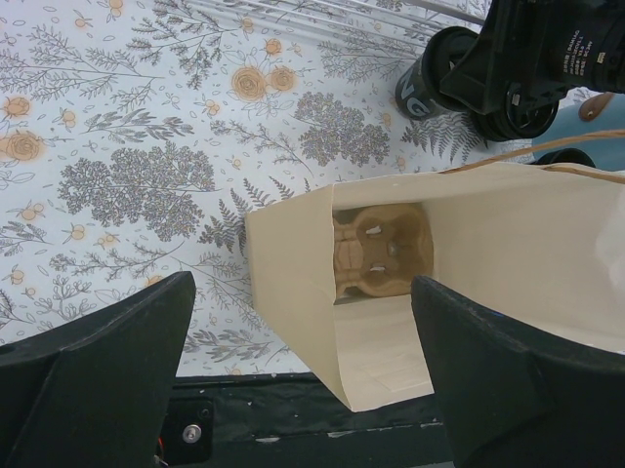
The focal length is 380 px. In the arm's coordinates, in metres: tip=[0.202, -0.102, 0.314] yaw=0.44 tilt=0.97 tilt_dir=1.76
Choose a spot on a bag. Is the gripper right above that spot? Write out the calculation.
Bag: at (528, 238)
Going straight down, the gripper lands at: (215, 264)
Error right in the picture ≈ 0.233 m
Error up in the picture ≈ 0.026 m
Picture right, in the arm's axes = (cos(yaw), sin(yaw)) = (cos(0.44), sin(0.44)) = (0.905, 0.426)
Picture up, in the arm's axes = (-sin(yaw), cos(yaw)) = (-0.426, 0.905)
Move = error right × picture right + error up × picture up = 0.233 × (0.905, 0.426) + 0.026 × (-0.426, 0.905) = (0.200, 0.123) m
Target = tip + move = (0.202, -0.102) + (0.200, 0.123) = (0.402, 0.021) m
Distance to move = √(0.200² + 0.123²) = 0.235 m
Lined up (within 0.02 m)? 0.235 ≥ 0.02, so no
